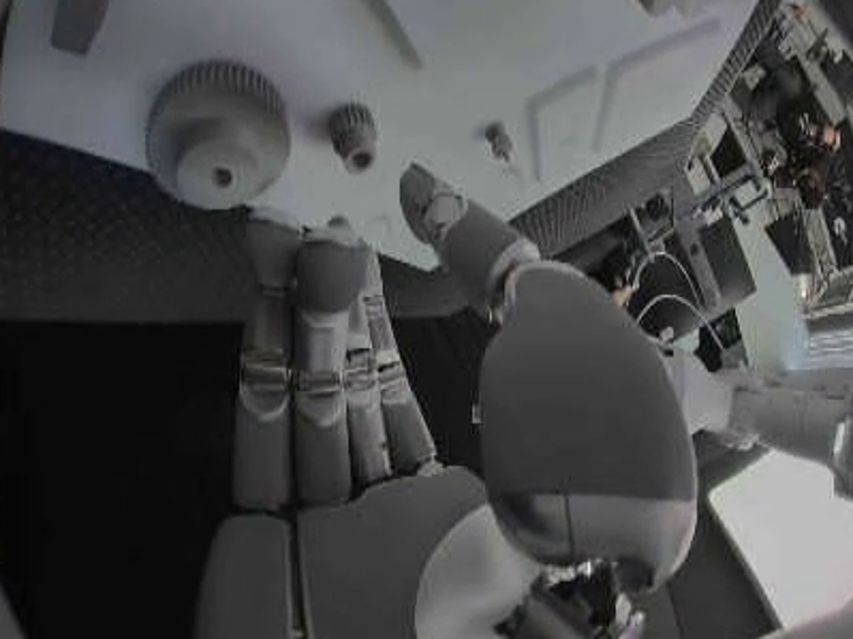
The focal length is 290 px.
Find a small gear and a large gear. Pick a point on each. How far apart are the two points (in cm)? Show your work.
Small gear: pixel (349, 133), depth ≈ 11.6 cm
Large gear: pixel (216, 133), depth ≈ 7.6 cm
Gap in the image plane ≈ 4.0 cm
Depth gap = 11.6 - 7.6 = 4.0 cm
Total distance = sqrt(gap in the image plane^2 + depth gap^2) = sqrt(4.0^2 + 4.0^2) = 5.7 cm
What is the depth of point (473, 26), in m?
0.10
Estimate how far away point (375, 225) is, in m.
0.22
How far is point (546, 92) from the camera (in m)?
0.16
